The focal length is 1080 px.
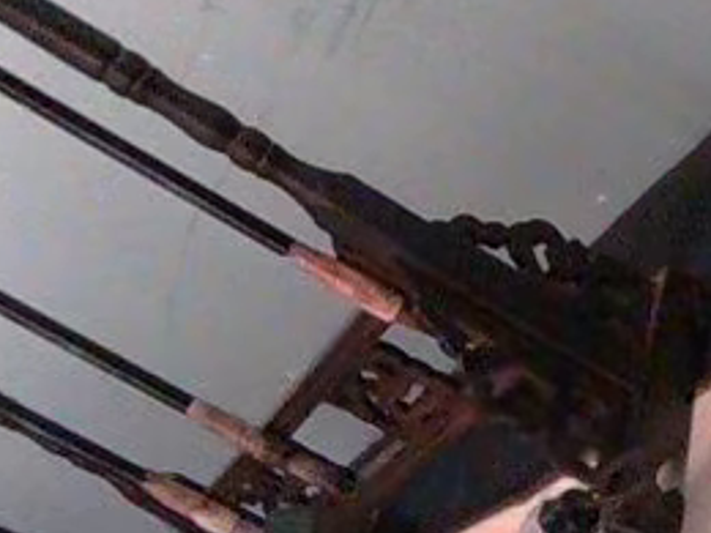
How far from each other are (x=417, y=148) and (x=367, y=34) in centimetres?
7.1

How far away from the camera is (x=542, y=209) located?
539mm

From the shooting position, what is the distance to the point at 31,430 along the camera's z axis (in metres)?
0.50

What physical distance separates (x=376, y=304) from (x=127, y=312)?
45.6 cm

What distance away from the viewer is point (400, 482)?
0.43m

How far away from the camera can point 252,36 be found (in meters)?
0.52

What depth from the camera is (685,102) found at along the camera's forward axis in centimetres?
45.7

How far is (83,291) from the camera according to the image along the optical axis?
0.76 meters

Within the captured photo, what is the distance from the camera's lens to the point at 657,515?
1.025ft

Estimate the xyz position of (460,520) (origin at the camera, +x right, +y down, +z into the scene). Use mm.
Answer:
(49, 116, 499)

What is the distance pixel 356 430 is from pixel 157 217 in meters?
0.22

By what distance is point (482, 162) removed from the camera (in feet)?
1.74

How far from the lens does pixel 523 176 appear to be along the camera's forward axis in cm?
52.7

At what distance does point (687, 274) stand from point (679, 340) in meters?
0.03

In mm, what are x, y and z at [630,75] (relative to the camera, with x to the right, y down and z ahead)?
(120, -84, 456)

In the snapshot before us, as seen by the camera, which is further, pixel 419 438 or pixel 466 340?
pixel 419 438

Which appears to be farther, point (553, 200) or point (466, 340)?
point (553, 200)

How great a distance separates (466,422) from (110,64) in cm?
17.2

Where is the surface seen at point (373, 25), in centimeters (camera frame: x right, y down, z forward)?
(0.9, -11.0, 48.7)

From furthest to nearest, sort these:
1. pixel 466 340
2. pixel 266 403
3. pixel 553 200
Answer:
1. pixel 266 403
2. pixel 553 200
3. pixel 466 340

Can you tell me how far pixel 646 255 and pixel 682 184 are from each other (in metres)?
0.04

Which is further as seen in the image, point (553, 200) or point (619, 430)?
point (553, 200)

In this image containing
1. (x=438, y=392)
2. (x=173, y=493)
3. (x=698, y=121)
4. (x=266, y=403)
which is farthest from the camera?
(x=266, y=403)
